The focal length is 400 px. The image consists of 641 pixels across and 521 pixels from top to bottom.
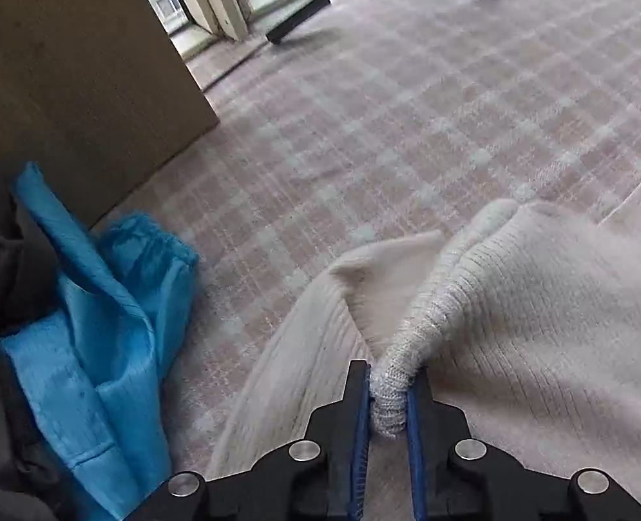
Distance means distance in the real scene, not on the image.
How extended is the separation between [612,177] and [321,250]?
0.189 metres

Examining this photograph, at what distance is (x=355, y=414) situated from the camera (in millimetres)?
91

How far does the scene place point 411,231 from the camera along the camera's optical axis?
21.9 centimetres

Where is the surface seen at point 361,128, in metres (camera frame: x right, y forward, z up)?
(0.026, 0.256, 0.088)

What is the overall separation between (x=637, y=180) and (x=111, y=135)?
376 millimetres

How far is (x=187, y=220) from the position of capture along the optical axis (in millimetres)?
262

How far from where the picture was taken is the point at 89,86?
235mm

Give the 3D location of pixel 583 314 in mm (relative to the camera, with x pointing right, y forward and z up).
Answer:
(98, 125, -20)

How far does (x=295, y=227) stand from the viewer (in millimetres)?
239

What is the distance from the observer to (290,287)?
0.224 metres

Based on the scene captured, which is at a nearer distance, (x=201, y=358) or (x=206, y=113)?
(x=201, y=358)

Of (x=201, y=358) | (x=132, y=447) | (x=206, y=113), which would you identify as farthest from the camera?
(x=206, y=113)

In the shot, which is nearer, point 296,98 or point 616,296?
point 616,296

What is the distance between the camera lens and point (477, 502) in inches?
2.40

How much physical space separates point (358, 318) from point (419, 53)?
22.3cm

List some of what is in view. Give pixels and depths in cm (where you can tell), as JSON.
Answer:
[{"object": "blue garment", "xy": [93, 347], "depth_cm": 18.3}, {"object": "cream ribbed knit sweater", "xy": [621, 322], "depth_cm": 12.2}, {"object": "wooden panel", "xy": [28, 25]}]

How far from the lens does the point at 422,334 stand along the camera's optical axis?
0.112 metres

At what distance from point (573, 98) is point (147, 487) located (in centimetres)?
36.0
